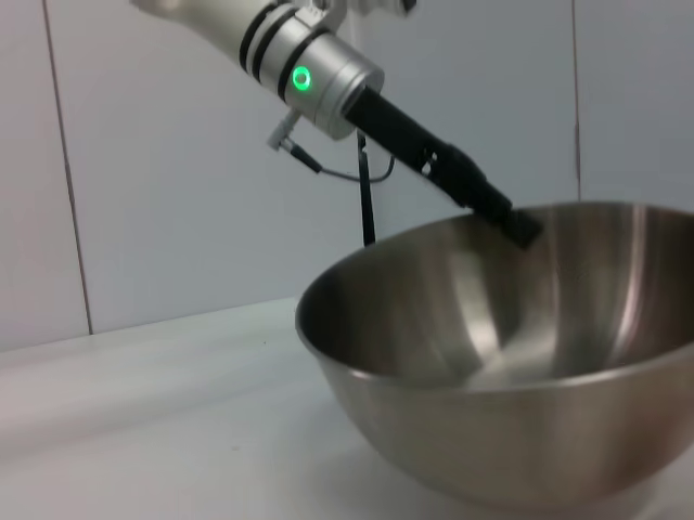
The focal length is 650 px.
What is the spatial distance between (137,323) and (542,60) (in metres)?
0.579

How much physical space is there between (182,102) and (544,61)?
443mm

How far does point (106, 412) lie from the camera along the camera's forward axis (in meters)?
0.533

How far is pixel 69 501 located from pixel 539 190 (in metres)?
0.548

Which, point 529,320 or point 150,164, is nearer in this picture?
point 529,320

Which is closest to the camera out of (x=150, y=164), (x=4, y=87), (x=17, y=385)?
(x=17, y=385)

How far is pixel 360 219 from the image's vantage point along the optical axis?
3.310 feet

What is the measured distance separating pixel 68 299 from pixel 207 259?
0.177 meters

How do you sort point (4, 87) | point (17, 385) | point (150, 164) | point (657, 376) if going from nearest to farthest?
point (657, 376) < point (17, 385) < point (4, 87) < point (150, 164)

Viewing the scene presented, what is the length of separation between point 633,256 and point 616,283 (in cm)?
1.9

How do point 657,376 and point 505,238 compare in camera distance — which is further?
point 505,238

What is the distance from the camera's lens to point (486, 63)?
759 millimetres

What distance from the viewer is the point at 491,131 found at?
0.771 meters

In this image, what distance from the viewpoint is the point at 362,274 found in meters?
0.423

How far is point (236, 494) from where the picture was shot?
1.239 ft

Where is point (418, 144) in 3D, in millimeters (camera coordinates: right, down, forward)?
(39, -72, 405)

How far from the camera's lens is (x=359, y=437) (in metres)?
0.442

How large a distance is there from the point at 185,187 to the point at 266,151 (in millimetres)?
124

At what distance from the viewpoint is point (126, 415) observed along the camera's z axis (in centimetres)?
52.1

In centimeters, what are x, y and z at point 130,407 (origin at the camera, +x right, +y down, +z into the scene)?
(-18.2, 11.9, 53.8)

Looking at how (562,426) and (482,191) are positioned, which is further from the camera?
(482,191)

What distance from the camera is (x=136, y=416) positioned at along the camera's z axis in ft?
1.695

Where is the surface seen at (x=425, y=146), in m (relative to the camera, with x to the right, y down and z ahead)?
(0.044, -0.071, 0.404)
